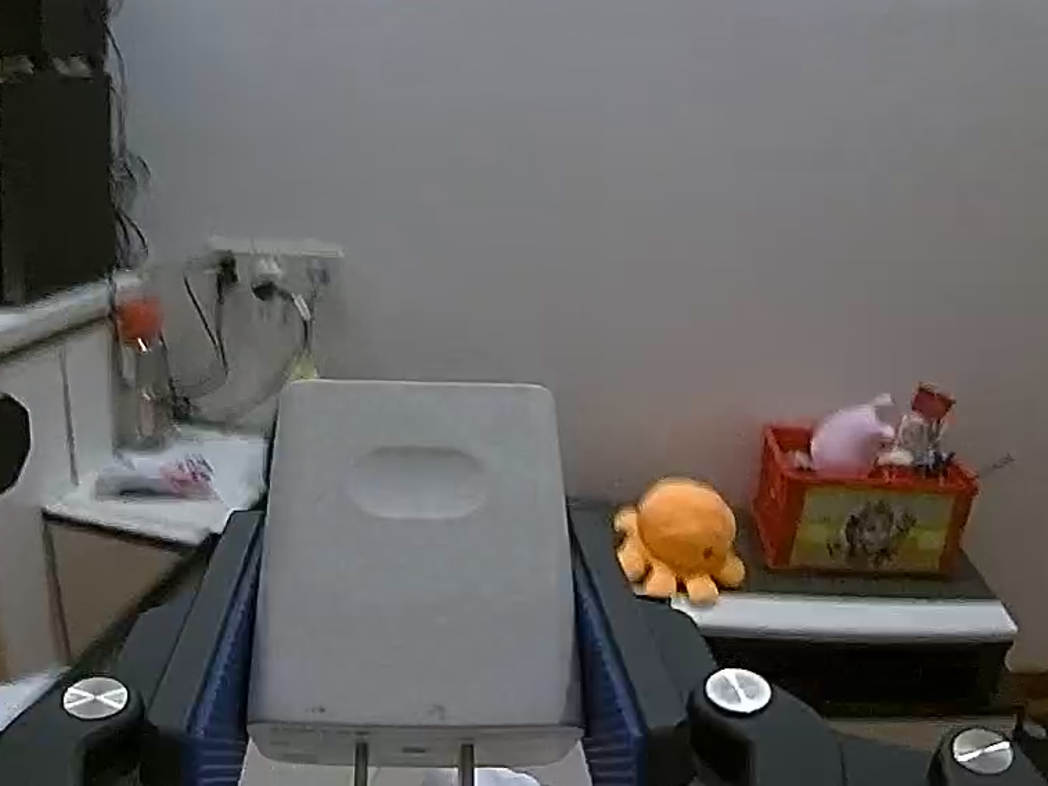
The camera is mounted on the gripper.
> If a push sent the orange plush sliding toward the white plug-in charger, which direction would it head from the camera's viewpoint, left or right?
Left.
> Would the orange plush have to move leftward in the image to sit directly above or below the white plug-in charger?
Yes.
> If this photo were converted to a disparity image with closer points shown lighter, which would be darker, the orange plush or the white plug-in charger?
The orange plush.
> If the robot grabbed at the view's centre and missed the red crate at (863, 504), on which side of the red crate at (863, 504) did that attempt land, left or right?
Left.
